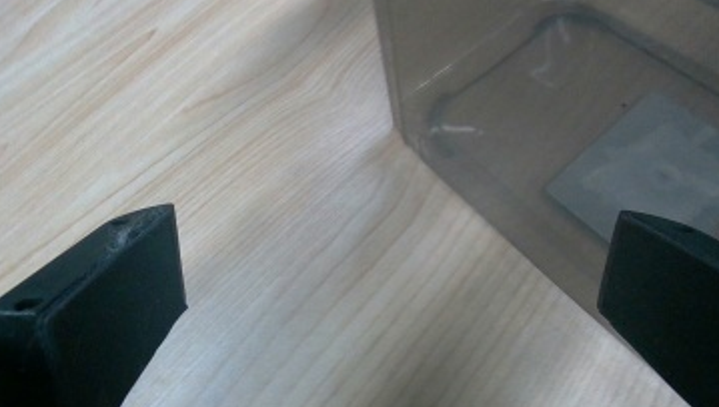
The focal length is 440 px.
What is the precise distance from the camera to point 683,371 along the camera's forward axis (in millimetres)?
72

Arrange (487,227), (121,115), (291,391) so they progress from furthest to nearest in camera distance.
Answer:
(121,115) > (487,227) > (291,391)

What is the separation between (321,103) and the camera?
200 mm

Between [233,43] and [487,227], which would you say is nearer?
[487,227]

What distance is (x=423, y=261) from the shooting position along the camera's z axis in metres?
0.16

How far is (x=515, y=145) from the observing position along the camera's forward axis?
0.18 metres

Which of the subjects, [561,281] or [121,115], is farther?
[121,115]

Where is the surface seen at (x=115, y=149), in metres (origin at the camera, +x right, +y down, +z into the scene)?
(-0.113, -0.025, 0.198)

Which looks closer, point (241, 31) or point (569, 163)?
point (569, 163)

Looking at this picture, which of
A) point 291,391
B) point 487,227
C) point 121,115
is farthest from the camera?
point 121,115

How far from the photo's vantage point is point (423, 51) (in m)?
0.21

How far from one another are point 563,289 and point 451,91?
9.7 centimetres

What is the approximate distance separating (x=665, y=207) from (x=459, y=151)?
0.262ft

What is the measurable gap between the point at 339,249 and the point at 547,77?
0.12 metres

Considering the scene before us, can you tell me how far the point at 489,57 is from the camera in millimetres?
205

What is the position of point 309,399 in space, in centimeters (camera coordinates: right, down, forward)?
(-1.7, 6.6, 14.5)

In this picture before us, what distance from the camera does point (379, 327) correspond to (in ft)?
0.50

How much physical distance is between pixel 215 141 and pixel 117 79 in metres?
0.07

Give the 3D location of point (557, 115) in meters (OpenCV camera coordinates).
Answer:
(0.085, -0.038, 0.188)

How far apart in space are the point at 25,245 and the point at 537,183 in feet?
0.70

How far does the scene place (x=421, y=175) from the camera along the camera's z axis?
0.18 meters

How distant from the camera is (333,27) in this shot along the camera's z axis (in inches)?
8.74
